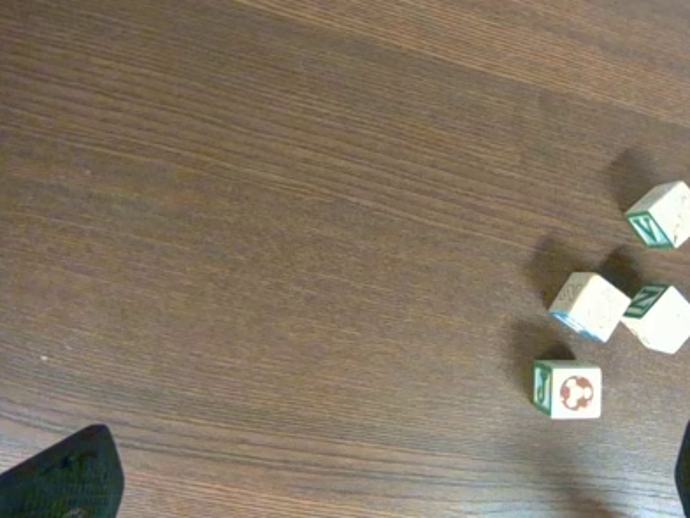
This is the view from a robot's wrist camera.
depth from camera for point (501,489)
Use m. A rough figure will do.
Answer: 0.35
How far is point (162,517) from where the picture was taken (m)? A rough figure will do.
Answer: 0.34
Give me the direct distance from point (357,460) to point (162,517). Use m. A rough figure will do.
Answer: 0.12
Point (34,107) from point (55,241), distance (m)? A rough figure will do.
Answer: 0.08
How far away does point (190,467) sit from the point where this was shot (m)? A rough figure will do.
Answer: 0.34
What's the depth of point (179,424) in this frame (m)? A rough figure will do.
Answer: 0.34
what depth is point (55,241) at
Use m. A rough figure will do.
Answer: 0.34
